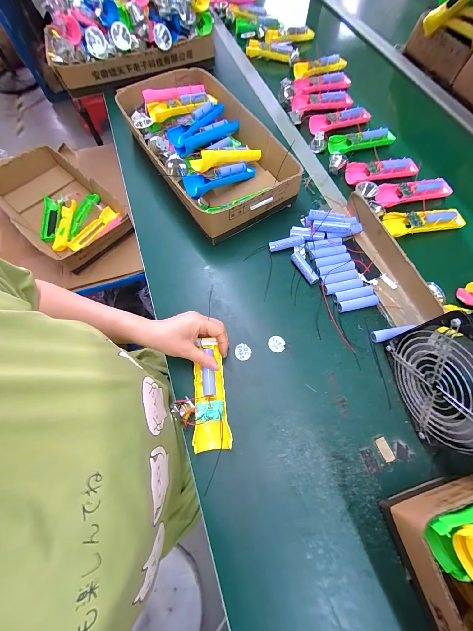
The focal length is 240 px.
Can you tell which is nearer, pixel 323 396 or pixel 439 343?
pixel 439 343

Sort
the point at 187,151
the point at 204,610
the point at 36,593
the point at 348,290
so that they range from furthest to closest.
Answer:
the point at 204,610
the point at 187,151
the point at 348,290
the point at 36,593

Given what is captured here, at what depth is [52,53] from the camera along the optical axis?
1.911 feet

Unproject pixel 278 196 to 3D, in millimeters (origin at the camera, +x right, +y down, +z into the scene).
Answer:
(78, -223, 446)

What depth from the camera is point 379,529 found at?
0.301 m

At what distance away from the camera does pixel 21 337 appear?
0.169m

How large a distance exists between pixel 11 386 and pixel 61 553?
0.357 feet

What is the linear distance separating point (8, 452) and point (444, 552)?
0.400 m

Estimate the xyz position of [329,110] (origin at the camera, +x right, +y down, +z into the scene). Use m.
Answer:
(0.241, -0.531, 0.619)

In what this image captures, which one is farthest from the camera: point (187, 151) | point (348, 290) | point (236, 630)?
point (187, 151)

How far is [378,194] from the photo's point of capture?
0.487 meters

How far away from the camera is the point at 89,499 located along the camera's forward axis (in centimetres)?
16.9

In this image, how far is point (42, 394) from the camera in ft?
0.523

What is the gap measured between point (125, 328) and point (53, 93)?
272.1 cm

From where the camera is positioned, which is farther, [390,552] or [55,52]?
[55,52]

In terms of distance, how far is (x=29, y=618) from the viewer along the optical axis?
0.131 m

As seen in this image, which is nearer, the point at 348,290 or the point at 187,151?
the point at 348,290

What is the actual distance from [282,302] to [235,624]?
0.413 m

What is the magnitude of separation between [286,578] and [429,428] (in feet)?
0.841

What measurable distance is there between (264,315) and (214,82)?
559 millimetres

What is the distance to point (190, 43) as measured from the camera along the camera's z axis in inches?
24.91

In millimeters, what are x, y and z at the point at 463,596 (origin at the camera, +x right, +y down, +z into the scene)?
(213, 264, 224)

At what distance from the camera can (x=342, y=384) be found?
36.8 centimetres
